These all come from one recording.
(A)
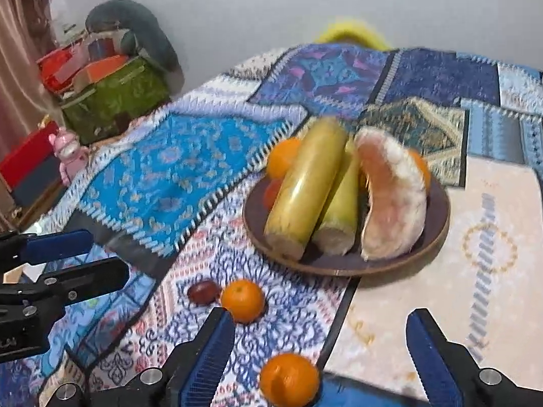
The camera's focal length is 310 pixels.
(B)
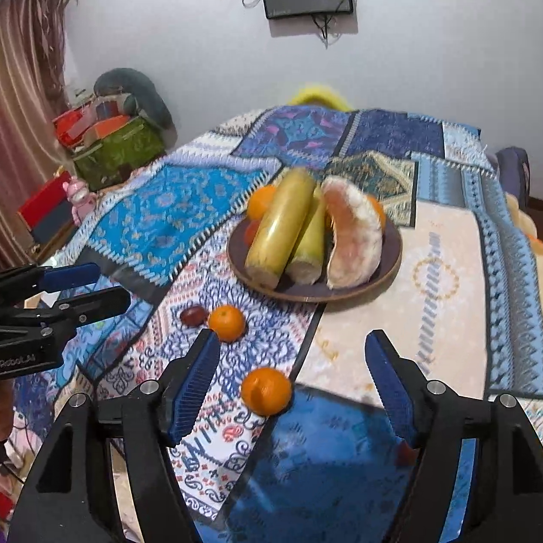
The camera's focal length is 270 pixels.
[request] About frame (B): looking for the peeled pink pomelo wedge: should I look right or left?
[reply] Right.
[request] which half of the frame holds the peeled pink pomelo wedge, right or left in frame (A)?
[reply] Right.
